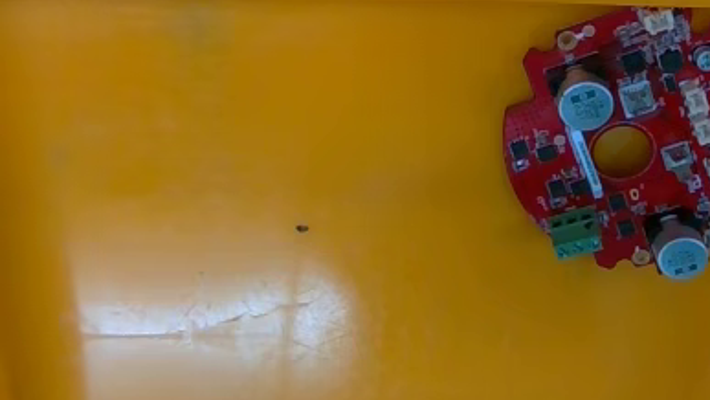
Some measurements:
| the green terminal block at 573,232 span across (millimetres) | 16 |
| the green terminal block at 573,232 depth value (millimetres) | 234 |
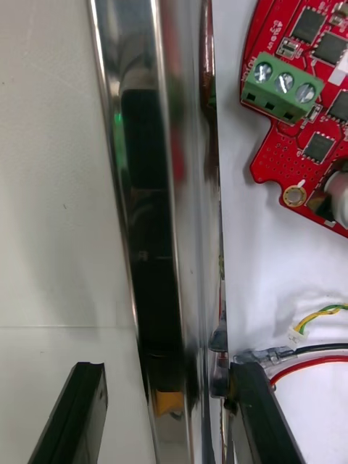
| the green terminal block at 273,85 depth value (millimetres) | 60 |
